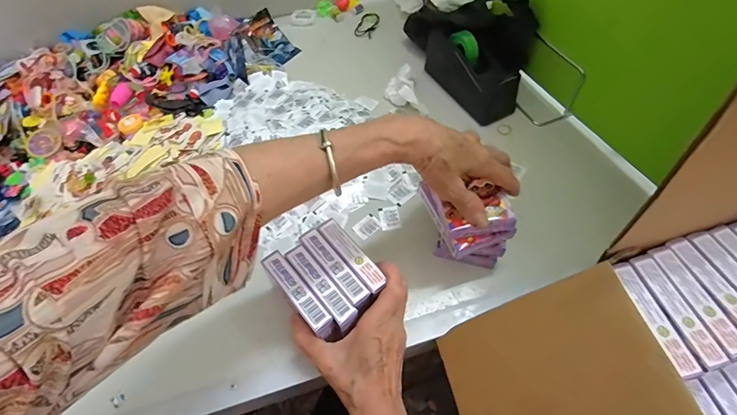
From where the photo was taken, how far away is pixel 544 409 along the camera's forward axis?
334mm

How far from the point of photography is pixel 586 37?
0.700 meters

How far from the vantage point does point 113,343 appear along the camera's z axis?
0.711 feet

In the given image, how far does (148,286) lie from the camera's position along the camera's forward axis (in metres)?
0.232

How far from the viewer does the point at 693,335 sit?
30.6 centimetres

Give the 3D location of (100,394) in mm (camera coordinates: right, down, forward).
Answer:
(-259, 180, 369)

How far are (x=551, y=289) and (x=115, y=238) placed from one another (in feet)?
1.106

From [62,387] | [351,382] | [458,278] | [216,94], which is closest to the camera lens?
[62,387]

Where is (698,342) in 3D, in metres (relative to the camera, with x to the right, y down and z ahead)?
(0.247, 0.102, 0.302)

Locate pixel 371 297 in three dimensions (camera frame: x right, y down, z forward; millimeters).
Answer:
(2, 82, 359)

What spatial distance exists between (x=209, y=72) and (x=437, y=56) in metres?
0.356

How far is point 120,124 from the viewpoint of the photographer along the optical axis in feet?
1.784

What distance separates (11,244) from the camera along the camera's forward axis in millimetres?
194

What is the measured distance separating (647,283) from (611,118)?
1.556 ft

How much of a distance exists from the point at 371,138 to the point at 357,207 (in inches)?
7.98

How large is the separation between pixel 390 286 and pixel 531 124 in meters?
0.343

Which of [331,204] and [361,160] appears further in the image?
[331,204]

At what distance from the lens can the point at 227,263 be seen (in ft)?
0.863

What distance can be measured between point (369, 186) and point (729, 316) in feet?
1.159

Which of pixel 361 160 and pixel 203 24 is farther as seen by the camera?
pixel 203 24

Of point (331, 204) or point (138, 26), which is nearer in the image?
point (331, 204)

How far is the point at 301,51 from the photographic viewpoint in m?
0.666

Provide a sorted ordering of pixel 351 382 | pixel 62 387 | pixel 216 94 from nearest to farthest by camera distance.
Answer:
1. pixel 62 387
2. pixel 351 382
3. pixel 216 94
